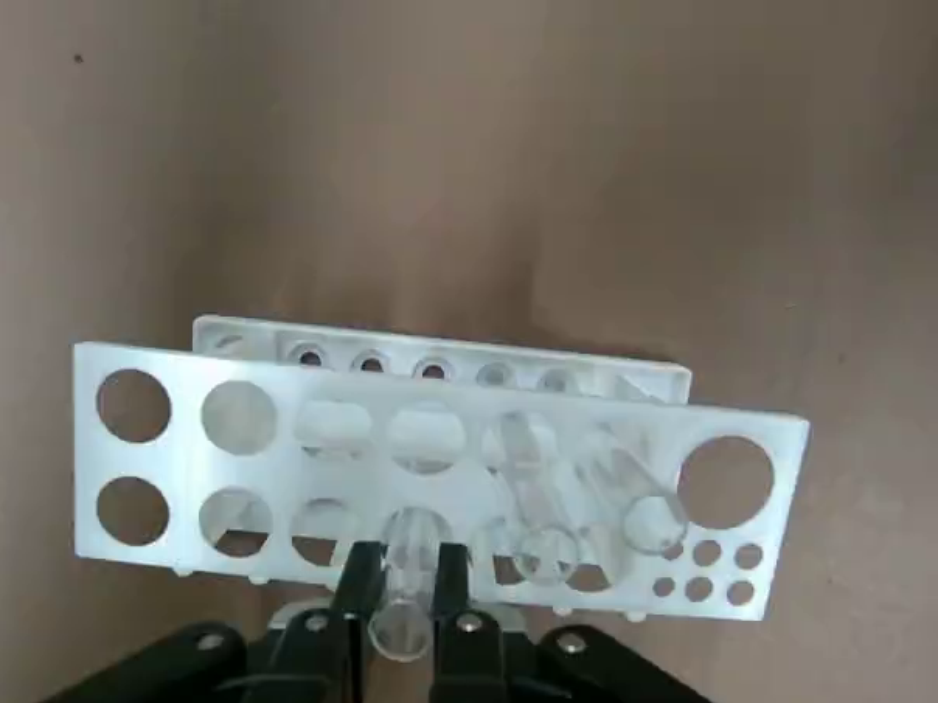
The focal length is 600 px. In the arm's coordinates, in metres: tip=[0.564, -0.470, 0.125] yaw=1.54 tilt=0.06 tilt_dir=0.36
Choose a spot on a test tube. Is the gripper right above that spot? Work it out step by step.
Test tube: pixel (404, 596)
Going straight down, the gripper lands at: (411, 575)
Error right in the picture: about 0.000 m
Error up in the picture: about 0.007 m, after correcting for the viewing angle (in raw pixels, the point is below the landing spot)
Picture right, in the arm's axes = (cos(yaw), sin(yaw)) = (cos(1.54), sin(1.54)) = (0.031, 1.000)
Picture up, in the arm's axes = (-sin(yaw), cos(yaw)) = (-1.000, 0.031)
Move = error right * picture right + error up * picture up = 0.000 * (0.031, 1.000) + 0.007 * (-1.000, 0.031) = (-0.007, 0.000) m
New position = tip + move = (0.564, -0.470) + (-0.007, 0.000) = (0.557, -0.470) m
Distance to move = sqrt((-0.007)^2 + 0.000^2) = 0.007 m
Lined up (within 0.02 m)? 0.007 < 0.02, so yes
